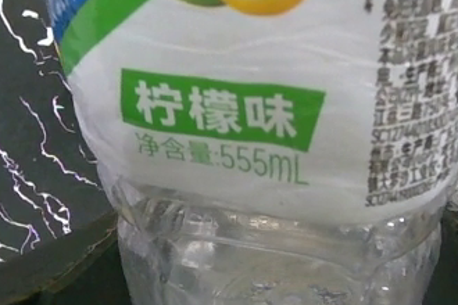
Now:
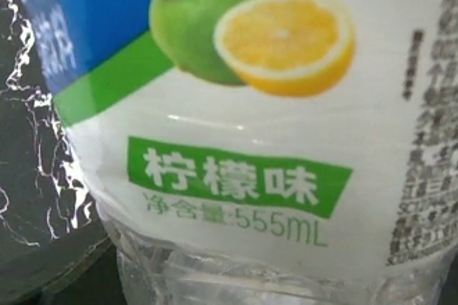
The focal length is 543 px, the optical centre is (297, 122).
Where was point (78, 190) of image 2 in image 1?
out of view
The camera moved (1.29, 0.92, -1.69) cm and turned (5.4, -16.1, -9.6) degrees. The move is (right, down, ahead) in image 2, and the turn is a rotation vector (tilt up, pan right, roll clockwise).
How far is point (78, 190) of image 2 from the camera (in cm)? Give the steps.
Match in image 1: out of view, so can't triangulate
Depth by eye ≈ 46.1 cm
